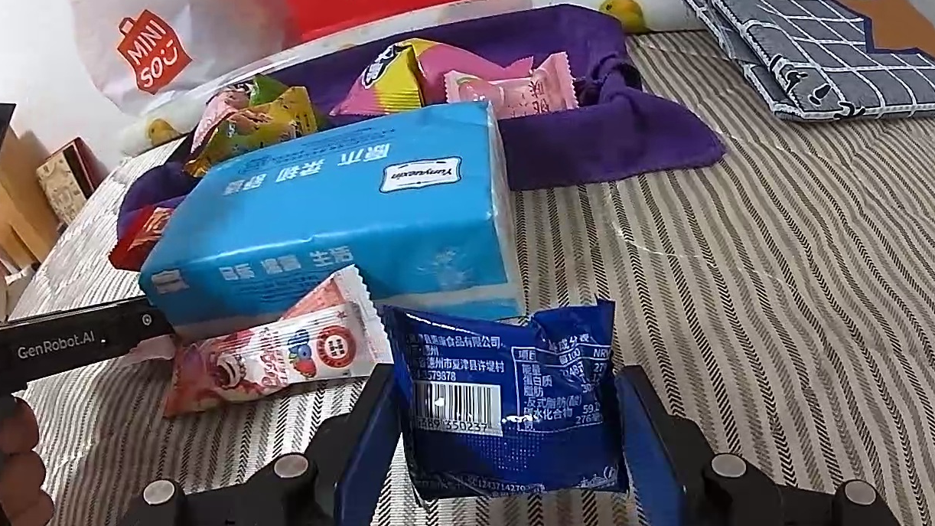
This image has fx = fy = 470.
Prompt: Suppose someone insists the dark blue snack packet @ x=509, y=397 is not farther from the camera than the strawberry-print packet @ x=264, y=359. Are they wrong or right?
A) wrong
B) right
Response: B

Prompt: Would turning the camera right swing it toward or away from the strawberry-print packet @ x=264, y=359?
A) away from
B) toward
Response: A

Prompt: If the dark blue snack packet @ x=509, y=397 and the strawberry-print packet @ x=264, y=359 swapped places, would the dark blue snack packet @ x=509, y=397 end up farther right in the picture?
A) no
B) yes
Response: A

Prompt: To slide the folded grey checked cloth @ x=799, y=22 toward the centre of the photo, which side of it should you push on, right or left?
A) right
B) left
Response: A

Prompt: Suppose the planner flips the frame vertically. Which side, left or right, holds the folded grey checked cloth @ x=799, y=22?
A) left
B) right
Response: B

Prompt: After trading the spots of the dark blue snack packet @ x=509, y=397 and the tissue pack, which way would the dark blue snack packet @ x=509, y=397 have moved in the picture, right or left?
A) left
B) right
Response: A

